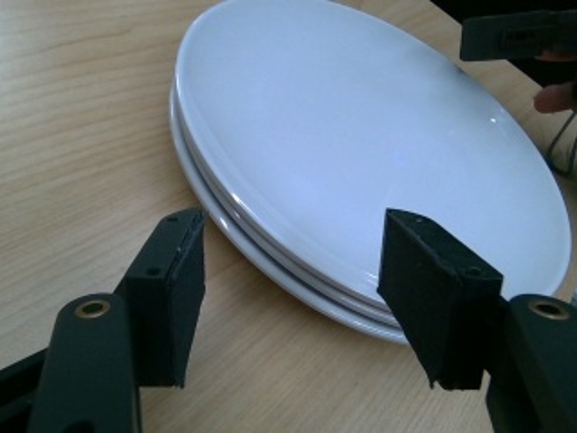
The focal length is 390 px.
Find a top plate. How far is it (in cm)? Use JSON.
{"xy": [345, 128], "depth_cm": 20.5}
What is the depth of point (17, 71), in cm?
16.9
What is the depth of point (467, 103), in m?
0.244
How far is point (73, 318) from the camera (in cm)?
6.5
